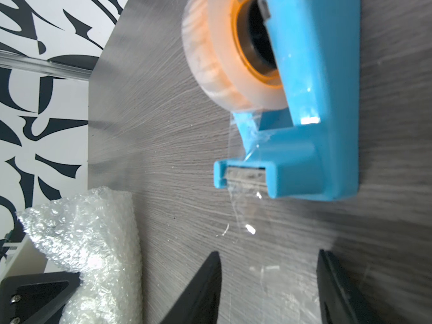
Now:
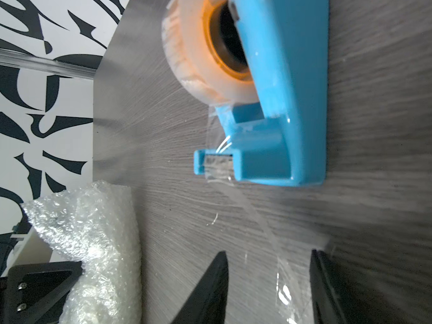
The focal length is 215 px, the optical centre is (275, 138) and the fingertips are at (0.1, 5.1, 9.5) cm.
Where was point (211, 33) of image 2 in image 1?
[238, 32]
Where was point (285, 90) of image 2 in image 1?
[320, 96]
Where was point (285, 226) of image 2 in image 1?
[308, 241]
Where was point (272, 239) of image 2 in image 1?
[292, 254]
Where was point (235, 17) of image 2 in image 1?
[265, 15]
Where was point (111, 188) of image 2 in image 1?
[112, 194]
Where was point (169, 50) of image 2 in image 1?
[193, 48]
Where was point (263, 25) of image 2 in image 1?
[299, 23]
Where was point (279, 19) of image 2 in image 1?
[318, 16]
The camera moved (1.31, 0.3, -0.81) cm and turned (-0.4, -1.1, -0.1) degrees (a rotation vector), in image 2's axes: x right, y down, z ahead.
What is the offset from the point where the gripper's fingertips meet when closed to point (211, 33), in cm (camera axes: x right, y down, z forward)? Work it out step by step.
Same point in image 1: (238, 32)
Lens distortion: small
Corrected for the turn = (238, 32) rotated by (0.4, 1.1, 0.1) degrees = (242, 30)
Shift in x = 242 − 211 = 31 px
Pixels from centre = 242 − 275 = -33 px
Depth = (focal length × move right − pixels from centre × move ahead) ÷ shift = (215 × 1.31 − (-33) × (-0.81)) ÷ 31 = (281.65 − 26.73) ÷ 31 = 254.92 ÷ 31 = 8.2 cm
Right of the camera ≈ -2.4 cm
Down from the camera ≈ -3.7 cm
From the fingertips = (right, down, depth) − fingertips = (-2.4, -3.7, 8.2) − (0.1, 5.1, 9.5) = (-2.5, -8.8, -1.3) cm
Between the fingers? no
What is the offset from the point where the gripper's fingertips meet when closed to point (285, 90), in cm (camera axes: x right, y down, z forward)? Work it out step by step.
Same point in image 1: (320, 96)
Lens distortion: small
Corrected for the turn = (320, 96) rotated by (0.4, 1.1, 0.1) degrees = (324, 94)
Shift in x = 324 − 285 = 39 px
Pixels from centre = 324 − 275 = 49 px
Depth = (focal length × move right − pixels from centre × move ahead) ÷ shift = (215 × 1.31 − 49 × (-0.81)) ÷ 39 = (281.65 − (-39.69)) ÷ 39 = 321.34 ÷ 39 = 8.2 cm
Right of the camera = (x − centre x) × depth ÷ focal length = (285 − 275) × 8.2 ÷ 215 = 0.4 cm
Down from the camera = (y − centre y) × depth ÷ focal length = (90 − 138) × 8.2 ÷ 215 = -1.8 cm
From the fingertips = (right, down, depth) − fingertips = (0.4, -1.8, 8.2) − (0.1, 5.1, 9.5) = (0.3, -6.9, -1.3) cm
Between the fingers? no
